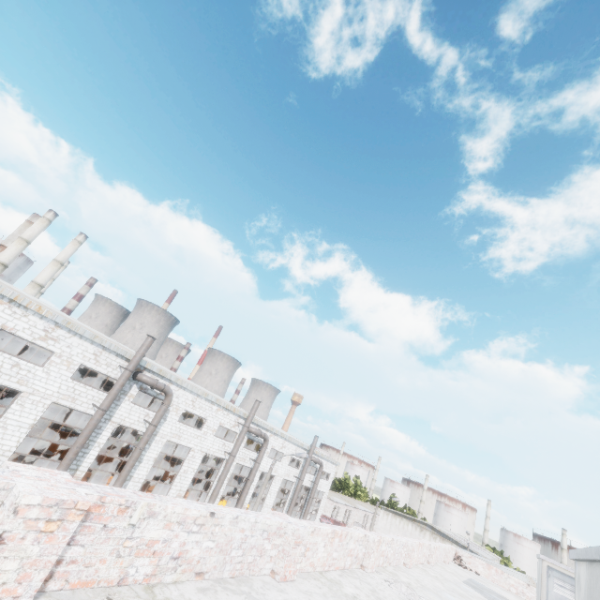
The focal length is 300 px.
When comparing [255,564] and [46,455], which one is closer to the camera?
[255,564]

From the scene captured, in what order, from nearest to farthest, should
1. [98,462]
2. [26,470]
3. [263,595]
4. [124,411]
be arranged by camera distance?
[26,470] < [263,595] < [124,411] < [98,462]

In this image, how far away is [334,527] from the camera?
284 inches

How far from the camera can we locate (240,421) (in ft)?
99.9

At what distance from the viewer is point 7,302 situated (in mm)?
16562

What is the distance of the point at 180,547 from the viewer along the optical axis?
12.5ft

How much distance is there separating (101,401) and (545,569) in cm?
2461

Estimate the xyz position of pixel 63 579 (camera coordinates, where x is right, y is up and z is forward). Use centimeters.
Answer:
(-224, -265, 284)

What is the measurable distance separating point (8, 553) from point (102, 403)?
20723 millimetres

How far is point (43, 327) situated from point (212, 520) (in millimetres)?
19623

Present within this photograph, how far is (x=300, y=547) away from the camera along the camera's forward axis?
18.2ft

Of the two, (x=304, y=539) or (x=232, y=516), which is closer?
(x=232, y=516)

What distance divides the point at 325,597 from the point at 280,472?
112 ft

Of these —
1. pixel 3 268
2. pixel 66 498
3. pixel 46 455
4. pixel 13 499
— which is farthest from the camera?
pixel 3 268

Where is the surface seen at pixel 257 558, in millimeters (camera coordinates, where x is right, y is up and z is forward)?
(-701, -4248, 4934)

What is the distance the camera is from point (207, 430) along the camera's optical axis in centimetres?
2738

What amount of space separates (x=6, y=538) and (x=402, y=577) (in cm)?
1117

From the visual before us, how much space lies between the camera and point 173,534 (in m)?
3.72

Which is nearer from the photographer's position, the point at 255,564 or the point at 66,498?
the point at 66,498

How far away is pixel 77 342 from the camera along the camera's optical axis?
19.2 metres

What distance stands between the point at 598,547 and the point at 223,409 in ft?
94.5

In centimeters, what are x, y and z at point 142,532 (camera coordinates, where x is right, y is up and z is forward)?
(-179, -263, 341)

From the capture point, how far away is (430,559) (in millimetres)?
14203
